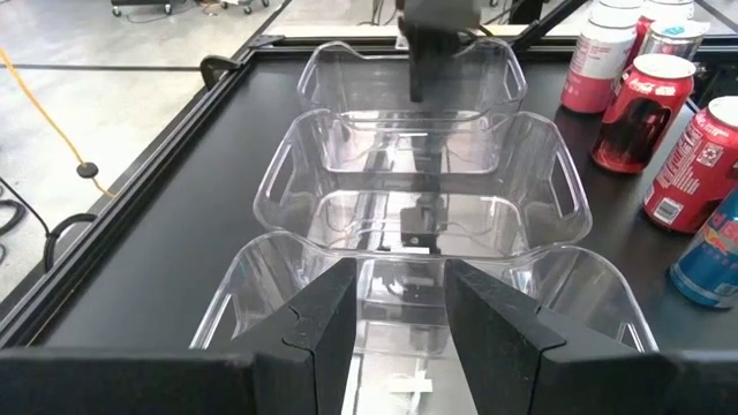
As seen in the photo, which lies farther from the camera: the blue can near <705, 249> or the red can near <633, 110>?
the red can
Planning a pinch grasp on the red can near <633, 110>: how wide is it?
2.3 inches
